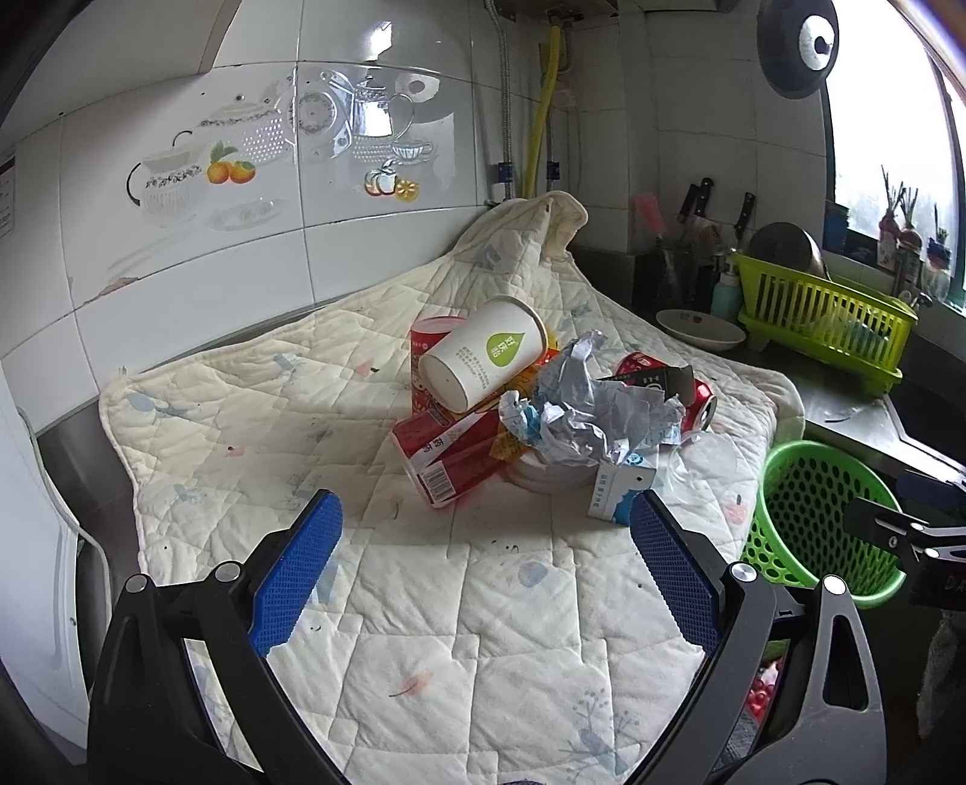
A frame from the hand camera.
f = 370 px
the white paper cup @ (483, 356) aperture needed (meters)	0.058
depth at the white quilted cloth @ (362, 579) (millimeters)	229
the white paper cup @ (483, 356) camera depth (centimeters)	26.5
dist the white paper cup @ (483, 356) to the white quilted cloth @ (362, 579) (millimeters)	183
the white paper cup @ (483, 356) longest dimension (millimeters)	103
